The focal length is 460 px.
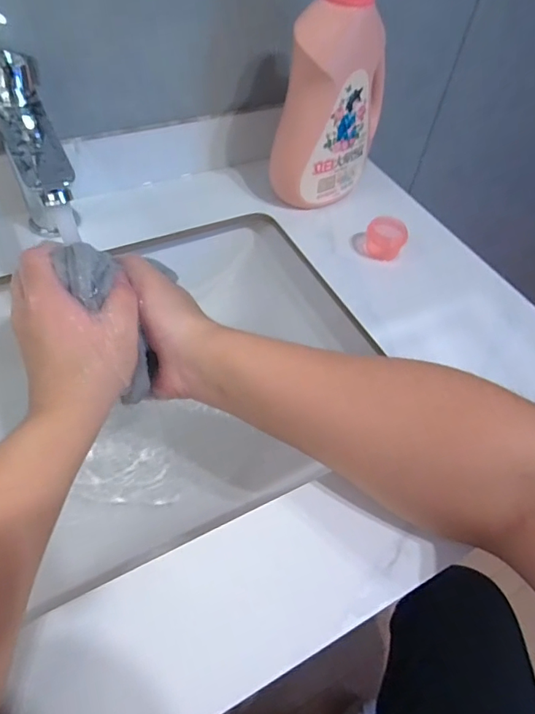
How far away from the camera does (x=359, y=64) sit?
0.435m

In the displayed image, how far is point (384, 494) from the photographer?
0.994 feet

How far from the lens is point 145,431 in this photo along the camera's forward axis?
474 mm

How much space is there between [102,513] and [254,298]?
0.275 m

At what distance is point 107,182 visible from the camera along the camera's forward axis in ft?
1.631

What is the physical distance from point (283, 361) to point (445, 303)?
0.220 meters

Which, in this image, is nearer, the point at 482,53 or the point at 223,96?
the point at 223,96

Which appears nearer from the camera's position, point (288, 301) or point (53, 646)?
point (53, 646)

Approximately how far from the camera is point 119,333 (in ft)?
1.090

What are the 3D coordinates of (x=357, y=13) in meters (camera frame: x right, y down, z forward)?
(0.080, -0.305, 0.411)

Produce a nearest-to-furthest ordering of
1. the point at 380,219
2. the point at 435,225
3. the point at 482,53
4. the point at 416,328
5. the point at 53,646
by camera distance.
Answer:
the point at 53,646 → the point at 416,328 → the point at 380,219 → the point at 435,225 → the point at 482,53

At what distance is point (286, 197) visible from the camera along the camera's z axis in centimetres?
52.2

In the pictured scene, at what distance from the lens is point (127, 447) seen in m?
0.461

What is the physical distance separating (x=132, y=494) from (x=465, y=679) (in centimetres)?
48.6

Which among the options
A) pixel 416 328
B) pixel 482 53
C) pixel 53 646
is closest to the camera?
pixel 53 646

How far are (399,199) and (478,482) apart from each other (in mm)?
392

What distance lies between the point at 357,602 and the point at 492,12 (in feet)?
2.254

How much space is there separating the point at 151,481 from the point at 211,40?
45.4cm

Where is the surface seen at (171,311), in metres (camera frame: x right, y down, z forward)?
(-0.073, -0.035, 0.354)

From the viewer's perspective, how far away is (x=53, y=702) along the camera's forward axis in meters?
0.250

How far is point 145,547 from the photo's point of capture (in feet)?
1.247

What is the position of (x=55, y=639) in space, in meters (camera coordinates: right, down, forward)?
(-0.122, 0.163, 0.266)

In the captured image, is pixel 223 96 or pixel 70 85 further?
pixel 223 96
